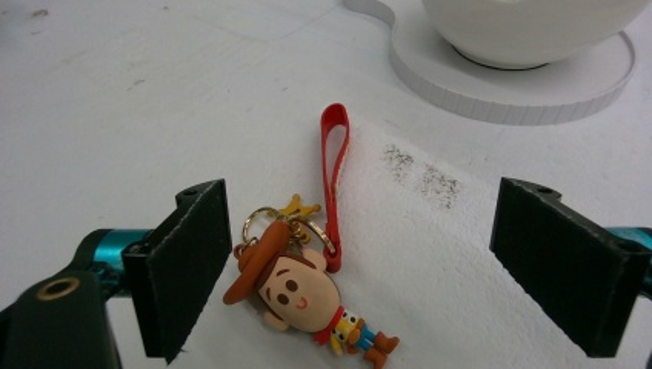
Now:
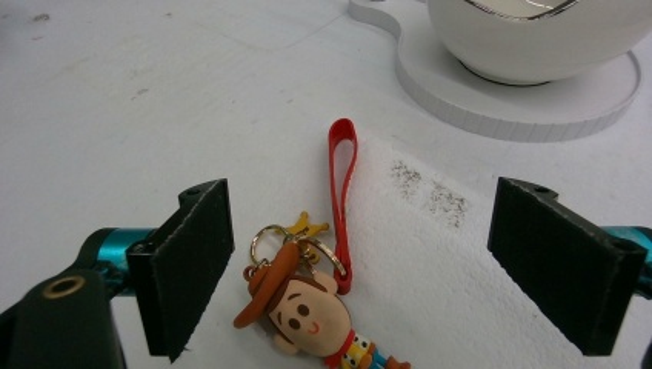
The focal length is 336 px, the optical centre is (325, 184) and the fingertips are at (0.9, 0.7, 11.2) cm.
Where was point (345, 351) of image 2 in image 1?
[333, 326]
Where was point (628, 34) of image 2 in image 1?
[620, 14]
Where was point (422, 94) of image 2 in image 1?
[415, 80]
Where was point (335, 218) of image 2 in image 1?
[326, 198]
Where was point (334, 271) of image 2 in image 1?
[324, 249]
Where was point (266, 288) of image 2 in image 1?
[255, 264]
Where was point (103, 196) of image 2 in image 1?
[99, 183]
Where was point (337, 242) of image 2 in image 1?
[327, 221]
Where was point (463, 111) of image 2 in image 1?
[456, 95]
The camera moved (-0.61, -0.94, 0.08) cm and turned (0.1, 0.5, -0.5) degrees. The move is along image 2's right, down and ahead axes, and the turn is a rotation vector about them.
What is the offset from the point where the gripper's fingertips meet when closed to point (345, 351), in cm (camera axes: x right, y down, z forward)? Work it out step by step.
Same point in image 1: (333, 326)
Lens distortion: small
With the camera's turn undone = (333, 326) rotated by (-0.1, -0.5, 0.5) degrees = (329, 327)
Disparity in y = 327 - 351 = -24 px
Pixels from centre = 327 - 184 = 143 px
Depth = (focal length * move down - pixels from centre * move ahead) / disparity = (336 * (-0.94) - 143 * 0.08) / (-24) = (-315.84 - 11.44) / (-24) = -327.28 / (-24) = 13.6 cm
Right of the camera = (x - centre x) * depth / focal length = (345 - 325) * 13.6 / 336 = 0.8 cm
Down from the camera = (y - centre y) * depth / focal length = (351 - 184) * 13.6 / 336 = 6.8 cm
Offset = (right, down, depth) - fingertips = (0.8, 6.8, 13.6) - (0.9, 0.7, 11.2) = (-0.1, 6.1, 2.4) cm
Between the fingers? no
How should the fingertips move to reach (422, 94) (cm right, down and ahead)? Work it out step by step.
Same point in image 1: (415, 80)
Lens distortion: small, but there's too little parallax to triangulate reliably
Estimated depth: about 23.4 cm
Right of the camera = (x - centre x) * depth / focal length = (422 - 325) * 23.4 / 336 = 6.8 cm
Down from the camera = (y - centre y) * depth / focal length = (94 - 184) * 23.4 / 336 = -6.3 cm
Offset = (right, down, depth) - fingertips = (6.8, -6.3, 23.4) - (0.9, 0.7, 11.2) = (5.9, -7.0, 12.2) cm
Between the fingers? no
